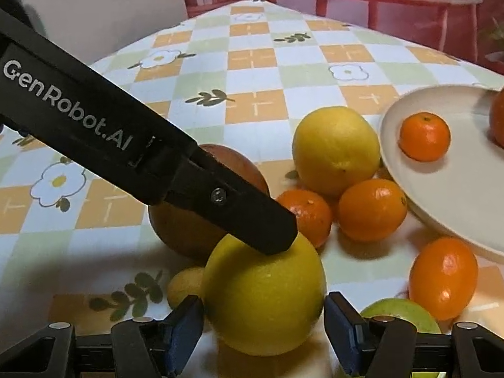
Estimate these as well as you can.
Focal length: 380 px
1. What's the actual width across the small orange @ (x=371, y=207) (mm)?
The small orange @ (x=371, y=207) measures 40 mm across.
2. checking depth order, the small orange @ (x=371, y=207) or the beige plate @ (x=486, y=195) nearer the camera?
In the comparison between the small orange @ (x=371, y=207) and the beige plate @ (x=486, y=195), the closer to the camera is the small orange.
